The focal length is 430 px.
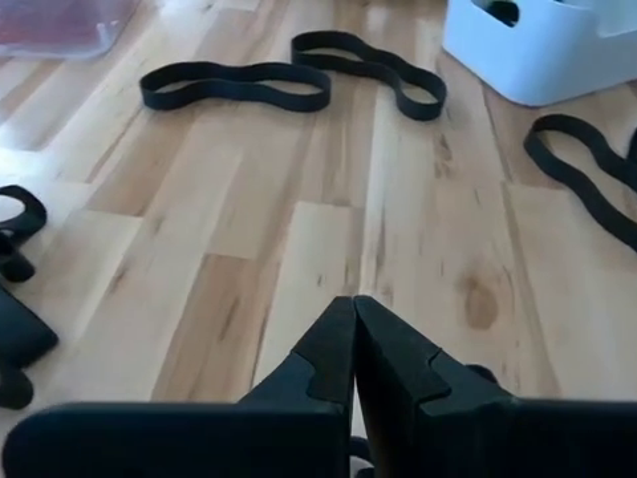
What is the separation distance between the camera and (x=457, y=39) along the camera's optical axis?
0.377m

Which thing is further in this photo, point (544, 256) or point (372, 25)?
point (372, 25)

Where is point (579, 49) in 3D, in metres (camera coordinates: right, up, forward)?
(0.187, 0.136, 0.307)

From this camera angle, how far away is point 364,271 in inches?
9.42

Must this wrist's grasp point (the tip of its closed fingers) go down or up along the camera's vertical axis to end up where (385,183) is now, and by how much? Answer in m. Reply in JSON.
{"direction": "up", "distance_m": 0.056}

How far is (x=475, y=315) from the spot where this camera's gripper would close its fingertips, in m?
0.137

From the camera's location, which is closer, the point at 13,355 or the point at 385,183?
the point at 13,355

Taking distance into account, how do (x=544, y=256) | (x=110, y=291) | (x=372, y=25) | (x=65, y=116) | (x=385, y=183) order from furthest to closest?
(x=372, y=25), (x=65, y=116), (x=385, y=183), (x=544, y=256), (x=110, y=291)

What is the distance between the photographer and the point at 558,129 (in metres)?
0.329

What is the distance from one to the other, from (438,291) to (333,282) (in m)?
0.057

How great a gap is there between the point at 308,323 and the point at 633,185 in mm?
244

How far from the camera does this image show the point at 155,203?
264 millimetres

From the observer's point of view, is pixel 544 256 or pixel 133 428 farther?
pixel 544 256

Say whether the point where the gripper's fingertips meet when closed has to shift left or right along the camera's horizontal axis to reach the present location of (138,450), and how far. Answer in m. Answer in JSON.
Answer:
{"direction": "left", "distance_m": 0.025}

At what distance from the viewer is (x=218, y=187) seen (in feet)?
0.904

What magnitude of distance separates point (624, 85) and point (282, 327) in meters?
0.374

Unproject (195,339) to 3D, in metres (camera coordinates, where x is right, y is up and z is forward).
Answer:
(-0.060, -0.049, 0.209)

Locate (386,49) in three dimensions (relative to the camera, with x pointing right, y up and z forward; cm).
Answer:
(6.3, 17.5, 39.8)

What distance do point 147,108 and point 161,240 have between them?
0.134m

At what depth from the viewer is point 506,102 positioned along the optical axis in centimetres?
35.0

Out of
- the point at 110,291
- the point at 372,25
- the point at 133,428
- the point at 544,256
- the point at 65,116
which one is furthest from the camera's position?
the point at 372,25

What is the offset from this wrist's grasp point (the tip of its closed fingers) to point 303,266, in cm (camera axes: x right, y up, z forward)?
(-1.8, 0.5, 13.0)

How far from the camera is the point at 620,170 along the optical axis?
295 millimetres

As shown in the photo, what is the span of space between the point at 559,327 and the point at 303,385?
0.207 m

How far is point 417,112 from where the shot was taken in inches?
12.85

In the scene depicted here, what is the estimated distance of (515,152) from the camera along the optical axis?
0.311 metres

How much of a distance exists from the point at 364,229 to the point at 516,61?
0.192 meters
